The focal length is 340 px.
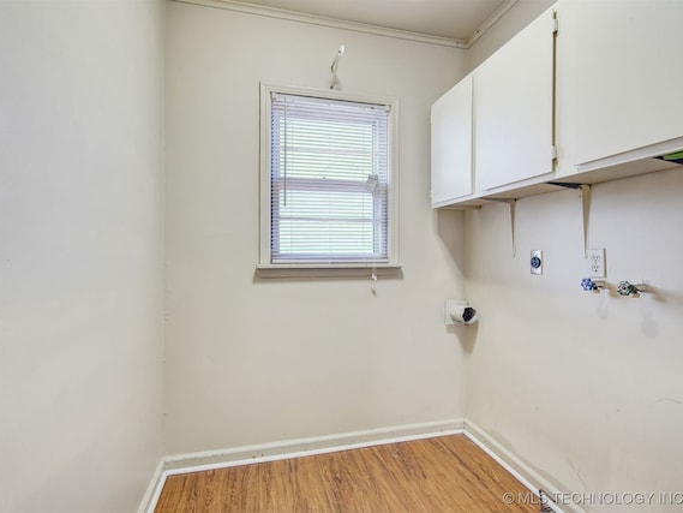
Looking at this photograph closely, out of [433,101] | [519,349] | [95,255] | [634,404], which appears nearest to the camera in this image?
[95,255]

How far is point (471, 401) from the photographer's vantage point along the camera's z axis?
2311mm

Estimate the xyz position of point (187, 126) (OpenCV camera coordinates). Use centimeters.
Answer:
(-87, -73, 191)

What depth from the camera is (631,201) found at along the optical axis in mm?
1308

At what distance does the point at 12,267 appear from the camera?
0.70 metres

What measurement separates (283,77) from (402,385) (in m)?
2.08

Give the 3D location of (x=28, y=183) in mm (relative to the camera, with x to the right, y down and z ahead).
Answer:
(-697, -163, 749)

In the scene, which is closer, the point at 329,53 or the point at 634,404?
the point at 634,404

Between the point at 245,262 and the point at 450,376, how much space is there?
1568 millimetres

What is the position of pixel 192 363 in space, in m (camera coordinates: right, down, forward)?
(-0.85, 0.61, 1.93)

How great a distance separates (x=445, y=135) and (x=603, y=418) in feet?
5.25

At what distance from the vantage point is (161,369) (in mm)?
1867

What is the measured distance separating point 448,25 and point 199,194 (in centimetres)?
188

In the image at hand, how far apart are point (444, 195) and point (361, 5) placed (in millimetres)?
1217

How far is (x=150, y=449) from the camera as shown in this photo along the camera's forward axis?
5.53 ft

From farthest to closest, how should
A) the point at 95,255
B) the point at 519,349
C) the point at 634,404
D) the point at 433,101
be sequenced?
the point at 433,101
the point at 519,349
the point at 634,404
the point at 95,255

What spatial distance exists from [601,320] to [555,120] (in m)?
0.84

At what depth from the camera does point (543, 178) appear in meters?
1.41

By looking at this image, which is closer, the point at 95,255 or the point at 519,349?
the point at 95,255

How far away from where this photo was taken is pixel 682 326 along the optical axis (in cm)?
115

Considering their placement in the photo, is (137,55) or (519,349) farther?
(519,349)

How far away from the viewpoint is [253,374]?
6.62ft

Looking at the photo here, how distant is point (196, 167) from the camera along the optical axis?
192 centimetres
